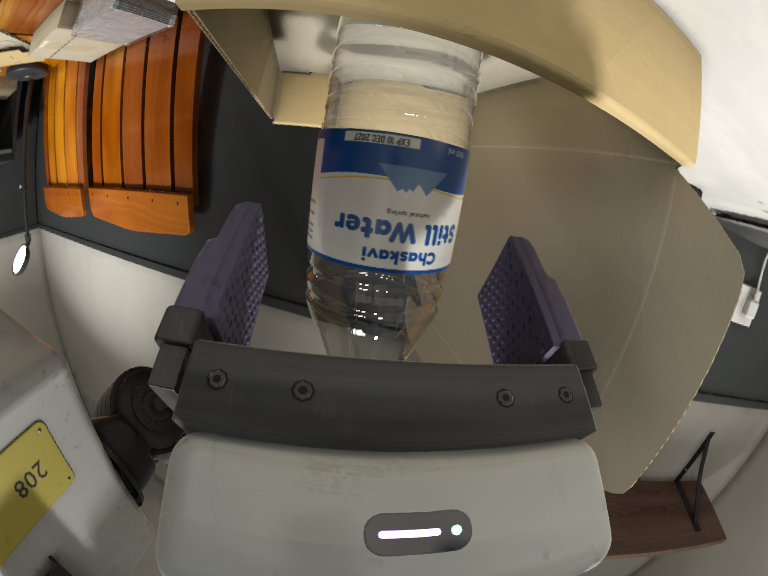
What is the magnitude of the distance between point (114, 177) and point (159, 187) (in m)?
0.224

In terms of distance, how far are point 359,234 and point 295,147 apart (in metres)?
0.529

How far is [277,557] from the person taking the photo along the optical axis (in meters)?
0.038

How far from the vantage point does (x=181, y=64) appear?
1.532ft

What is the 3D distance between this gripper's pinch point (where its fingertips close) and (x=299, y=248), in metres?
0.519

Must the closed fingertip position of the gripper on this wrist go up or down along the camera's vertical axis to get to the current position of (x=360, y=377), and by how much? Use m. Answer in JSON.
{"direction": "down", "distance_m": 0.032}

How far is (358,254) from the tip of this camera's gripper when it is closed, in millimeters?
17

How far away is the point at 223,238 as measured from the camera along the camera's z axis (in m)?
0.094

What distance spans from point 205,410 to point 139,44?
0.894 metres

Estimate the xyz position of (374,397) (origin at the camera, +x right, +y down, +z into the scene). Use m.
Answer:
(-0.002, 0.022, 0.063)

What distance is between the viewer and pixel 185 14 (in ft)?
1.362

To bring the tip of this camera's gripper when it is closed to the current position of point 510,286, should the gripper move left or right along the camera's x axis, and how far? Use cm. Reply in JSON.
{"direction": "right", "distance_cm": 4.9}

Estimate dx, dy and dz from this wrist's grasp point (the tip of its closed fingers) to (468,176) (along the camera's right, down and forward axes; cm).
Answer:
(6.6, -7.4, 11.1)

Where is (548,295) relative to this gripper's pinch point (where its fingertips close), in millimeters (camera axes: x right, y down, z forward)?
(56, 16, -29)

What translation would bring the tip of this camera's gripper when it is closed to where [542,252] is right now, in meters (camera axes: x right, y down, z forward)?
(0.086, -0.006, 0.032)

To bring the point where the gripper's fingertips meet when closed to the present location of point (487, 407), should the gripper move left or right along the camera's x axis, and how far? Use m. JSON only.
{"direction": "right", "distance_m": 0.022}

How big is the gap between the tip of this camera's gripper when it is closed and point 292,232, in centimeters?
52.2

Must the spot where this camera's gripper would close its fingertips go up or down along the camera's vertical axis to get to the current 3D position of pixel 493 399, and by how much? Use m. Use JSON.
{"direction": "down", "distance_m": 0.038}

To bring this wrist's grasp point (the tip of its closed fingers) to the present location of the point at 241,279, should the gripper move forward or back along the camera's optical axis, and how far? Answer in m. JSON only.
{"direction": "back", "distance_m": 0.033}

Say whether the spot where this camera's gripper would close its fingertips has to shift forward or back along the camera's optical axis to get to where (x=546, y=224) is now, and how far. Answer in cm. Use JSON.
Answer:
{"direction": "forward", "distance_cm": 2.9}
